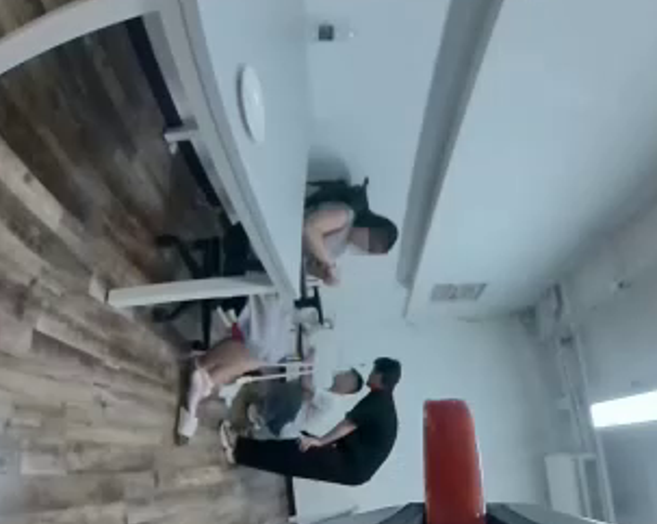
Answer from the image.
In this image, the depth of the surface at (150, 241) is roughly 1.60 metres.
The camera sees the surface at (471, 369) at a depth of 3.29 metres.
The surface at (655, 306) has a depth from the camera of 1.67 metres.
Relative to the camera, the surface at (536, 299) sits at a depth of 3.22 metres.
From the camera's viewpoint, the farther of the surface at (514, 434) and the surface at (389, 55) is the surface at (514, 434).
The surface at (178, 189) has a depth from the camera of 1.89 metres.
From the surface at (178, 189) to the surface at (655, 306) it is 3.31 metres.
